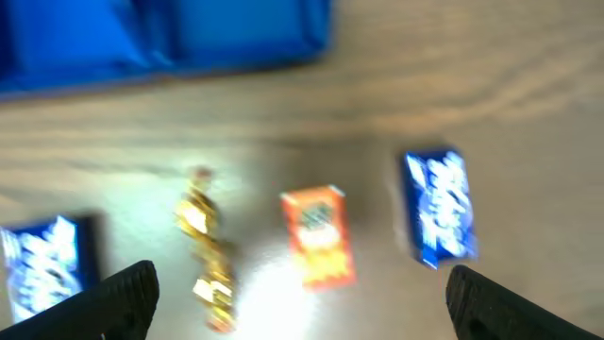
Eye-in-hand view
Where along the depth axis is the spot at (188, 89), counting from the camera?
8.3 in

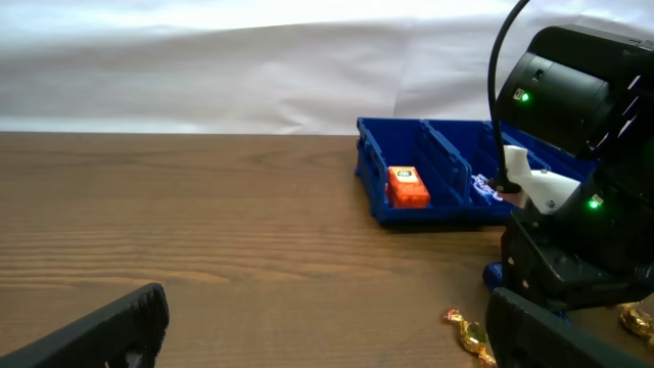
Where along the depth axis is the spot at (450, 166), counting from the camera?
15.8 in

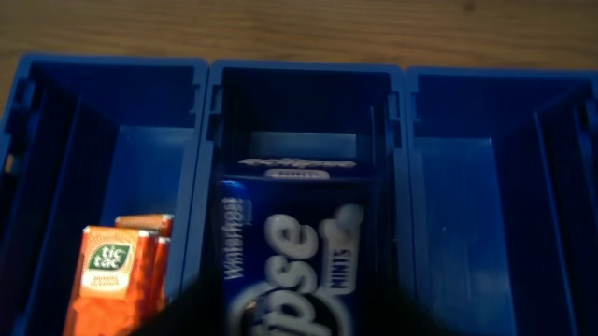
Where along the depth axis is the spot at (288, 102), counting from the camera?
7.3 in

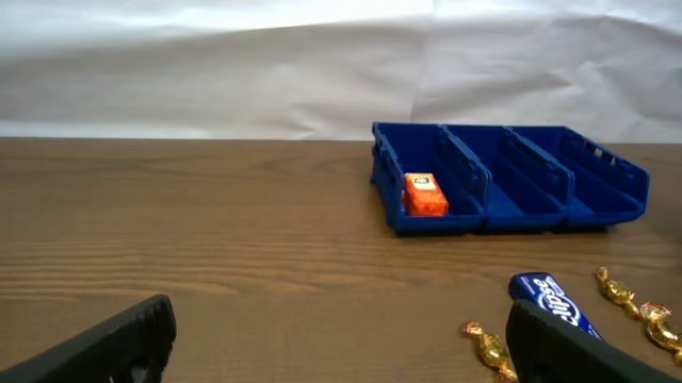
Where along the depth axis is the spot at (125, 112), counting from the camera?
22.6 in

